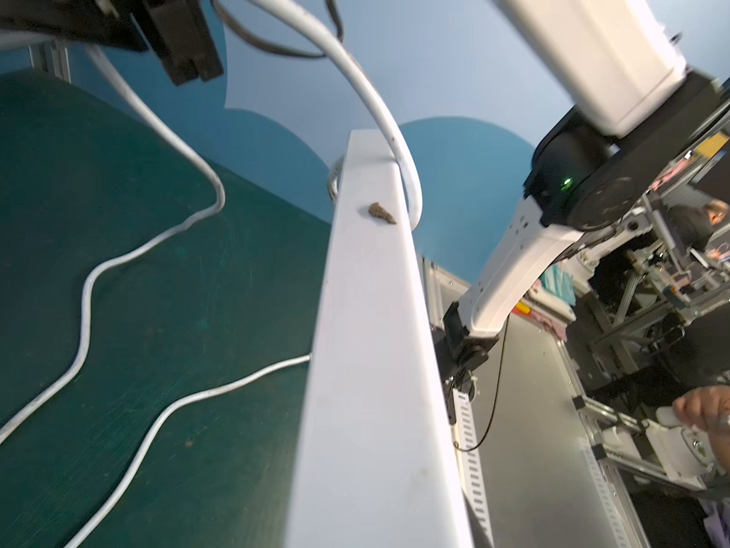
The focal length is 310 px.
depth from camera for the spot at <76, 388>
A: 0.533 m B: 0.300 m
=> B
Tell me the distance from the camera to the spot at <529, 382>.
A: 0.669 m B: 0.316 m C: 0.071 m D: 0.149 m
=> A
Estimate depth: the spot at <607, 198>.
A: 0.366 m B: 0.243 m
=> B
Measure the spot at <607, 198> to the spot at <76, 388>, straight line.
A: 1.041 m B: 0.499 m
=> B
